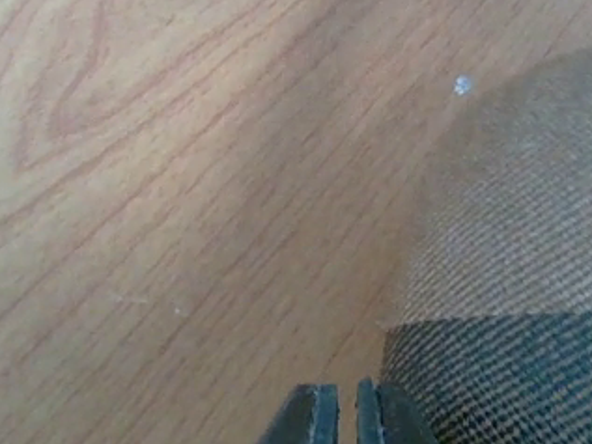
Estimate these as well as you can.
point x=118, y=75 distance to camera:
15.4 centimetres
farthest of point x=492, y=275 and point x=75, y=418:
Point x=75, y=418
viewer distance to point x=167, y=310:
14.4 centimetres
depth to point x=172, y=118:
15.3 centimetres
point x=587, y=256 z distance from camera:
8.9 centimetres
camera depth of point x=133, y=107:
15.2 centimetres
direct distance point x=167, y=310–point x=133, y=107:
4.3 centimetres
